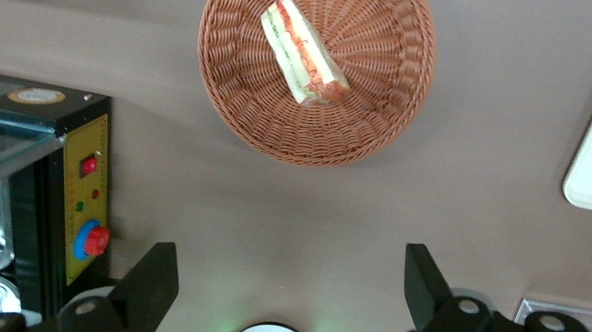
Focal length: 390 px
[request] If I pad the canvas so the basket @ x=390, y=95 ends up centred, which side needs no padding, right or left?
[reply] left
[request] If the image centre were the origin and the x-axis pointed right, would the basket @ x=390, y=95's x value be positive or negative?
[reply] positive
